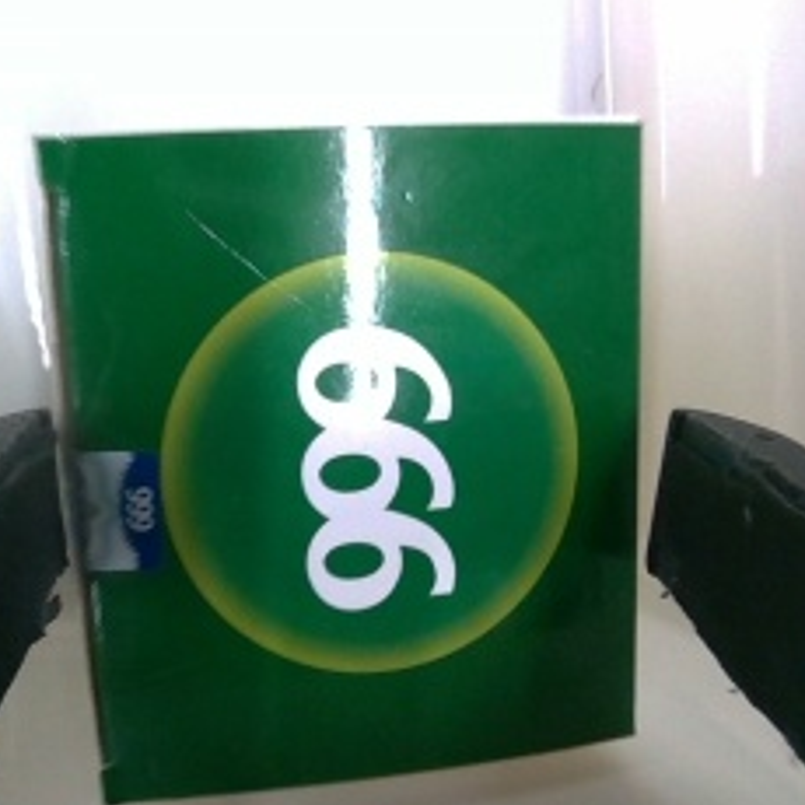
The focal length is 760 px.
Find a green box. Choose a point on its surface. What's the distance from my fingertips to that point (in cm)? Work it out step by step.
Where the fingertips would meet: pixel (356, 453), depth ≈ 11.2 cm
Green box: pixel (344, 292), depth ≈ 9.4 cm
Ahead = object depth - fingertip depth = 9.4 - 11.2 = -1.8 cm
Right of the fingertips ≈ -0.3 cm
Down from the fingertips ≈ -2.1 cm
Straight-line distance = √(ahead² + right² + down²) = √((-1.8)² + (-0.3)² + (-2.1)²) = 2.8 cm
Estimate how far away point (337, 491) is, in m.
0.10
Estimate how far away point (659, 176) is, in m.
0.18
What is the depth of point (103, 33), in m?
0.16
